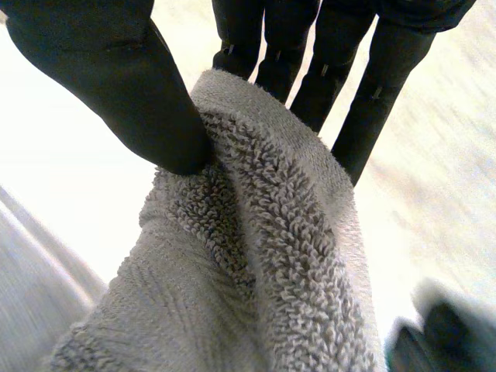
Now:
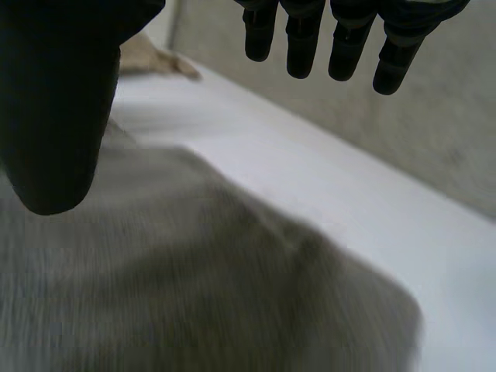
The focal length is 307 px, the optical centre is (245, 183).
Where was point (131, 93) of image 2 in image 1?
out of view
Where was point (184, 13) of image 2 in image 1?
out of view
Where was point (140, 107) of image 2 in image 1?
out of view
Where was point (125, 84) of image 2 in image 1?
out of view
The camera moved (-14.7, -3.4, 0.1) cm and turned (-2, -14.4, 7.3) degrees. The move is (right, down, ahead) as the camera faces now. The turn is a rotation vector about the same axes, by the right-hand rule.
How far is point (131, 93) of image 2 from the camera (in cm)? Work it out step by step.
In image 1: out of view, so can't triangulate
Depth by eye ≈ 46.2 cm
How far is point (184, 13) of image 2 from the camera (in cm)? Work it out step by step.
In image 1: out of view, so can't triangulate
Depth by eye ≈ 83.8 cm
